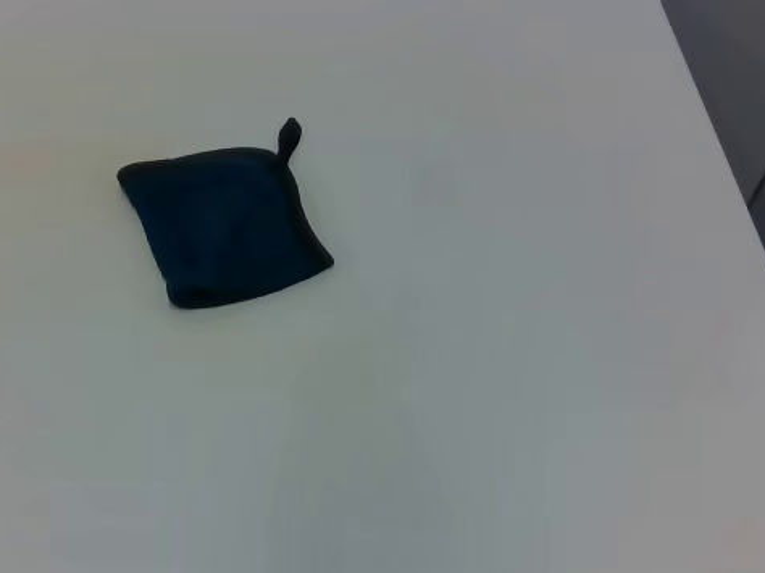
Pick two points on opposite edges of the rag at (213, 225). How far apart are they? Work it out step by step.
True size ≈ 10.1 cm
Opposite edges: (148, 244), (300, 200)
Apparent size = √((300 − 148)² + (244 − 200)²) = 158 px
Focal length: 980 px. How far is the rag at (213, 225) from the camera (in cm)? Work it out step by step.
Depth = focal length × true size ÷ apparent size = 980 × 10.1 ÷ 158 = 62.6 cm
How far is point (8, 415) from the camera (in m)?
0.549
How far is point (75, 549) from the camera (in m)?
0.507
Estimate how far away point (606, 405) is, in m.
0.550
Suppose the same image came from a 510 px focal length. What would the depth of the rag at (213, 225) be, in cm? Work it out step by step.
Depth = focal length × true size ÷ apparent size = 510 × 10.1 ÷ 158 = 32.6 cm
